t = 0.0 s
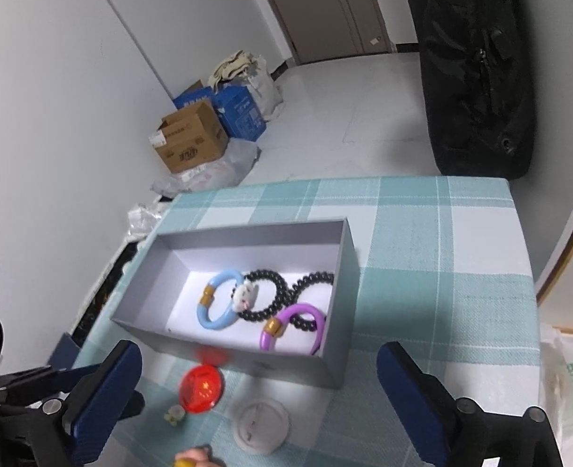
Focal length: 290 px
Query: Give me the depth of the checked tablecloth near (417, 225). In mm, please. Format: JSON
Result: {"estimate_mm": 242}
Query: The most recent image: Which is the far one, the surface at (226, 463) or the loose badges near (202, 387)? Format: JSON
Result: {"estimate": "loose badges near (202, 387)"}
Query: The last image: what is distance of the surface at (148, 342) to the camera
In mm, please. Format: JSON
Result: {"estimate_mm": 214}
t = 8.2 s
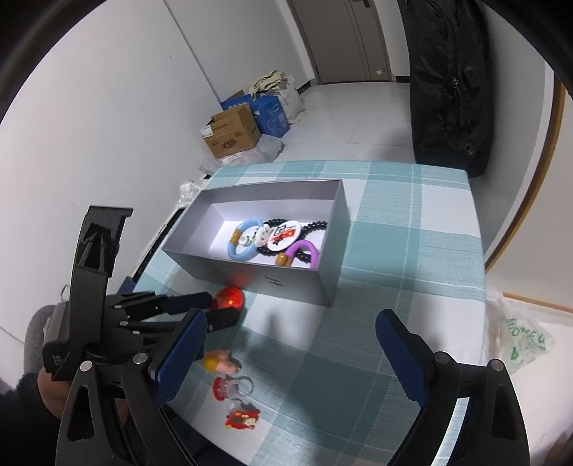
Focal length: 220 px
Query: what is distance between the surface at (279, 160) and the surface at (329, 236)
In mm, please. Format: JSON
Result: {"estimate_mm": 1122}
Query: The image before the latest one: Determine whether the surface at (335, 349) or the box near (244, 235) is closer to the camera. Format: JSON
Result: {"estimate": "surface at (335, 349)"}
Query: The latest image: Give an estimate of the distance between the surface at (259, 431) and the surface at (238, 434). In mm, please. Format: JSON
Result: {"estimate_mm": 21}
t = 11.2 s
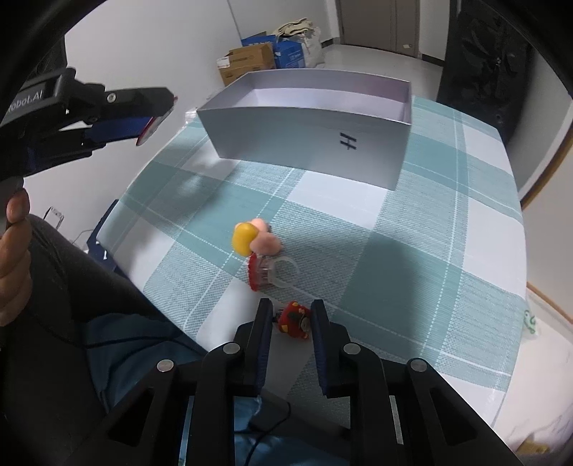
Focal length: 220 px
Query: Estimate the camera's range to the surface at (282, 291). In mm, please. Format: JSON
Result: {"estimate_mm": 139}
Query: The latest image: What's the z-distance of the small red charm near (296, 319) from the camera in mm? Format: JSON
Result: {"estimate_mm": 117}
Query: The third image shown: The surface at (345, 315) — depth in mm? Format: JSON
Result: {"estimate_mm": 125}
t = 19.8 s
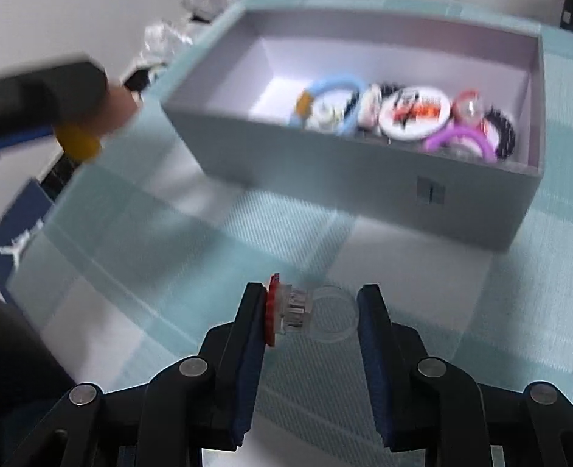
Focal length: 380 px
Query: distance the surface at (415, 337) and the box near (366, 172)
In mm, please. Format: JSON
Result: {"estimate_mm": 80}
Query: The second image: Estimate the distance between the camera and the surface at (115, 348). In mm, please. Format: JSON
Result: {"estimate_mm": 89}
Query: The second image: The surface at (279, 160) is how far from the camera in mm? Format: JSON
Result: {"estimate_mm": 1168}
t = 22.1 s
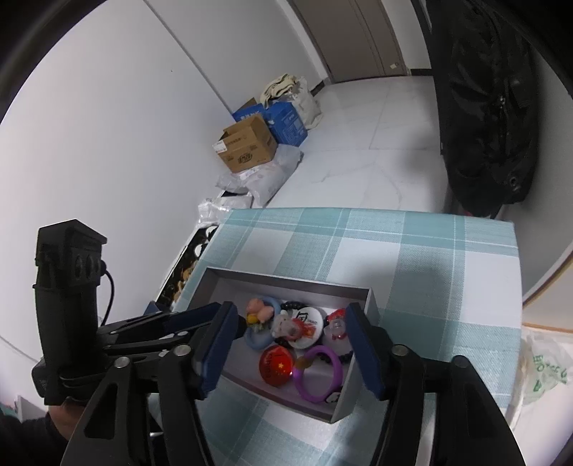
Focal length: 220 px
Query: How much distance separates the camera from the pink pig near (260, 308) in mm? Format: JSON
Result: {"estimate_mm": 226}
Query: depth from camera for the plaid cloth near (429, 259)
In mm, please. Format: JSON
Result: {"estimate_mm": 193}
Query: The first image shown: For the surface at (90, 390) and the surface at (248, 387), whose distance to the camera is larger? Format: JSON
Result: {"estimate": "surface at (248, 387)"}
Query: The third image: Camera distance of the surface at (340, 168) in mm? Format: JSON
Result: {"estimate_mm": 167}
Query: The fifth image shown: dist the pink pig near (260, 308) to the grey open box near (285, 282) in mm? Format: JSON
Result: {"estimate_mm": 57}
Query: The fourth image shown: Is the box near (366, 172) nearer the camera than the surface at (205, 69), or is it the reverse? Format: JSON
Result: {"estimate": "box near (366, 172)"}
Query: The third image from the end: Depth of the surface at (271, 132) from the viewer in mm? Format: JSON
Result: {"estimate_mm": 160}
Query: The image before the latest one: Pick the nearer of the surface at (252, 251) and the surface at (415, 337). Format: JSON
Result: {"estimate": "surface at (415, 337)"}
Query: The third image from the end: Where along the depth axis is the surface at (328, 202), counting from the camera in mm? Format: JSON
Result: {"estimate_mm": 165}
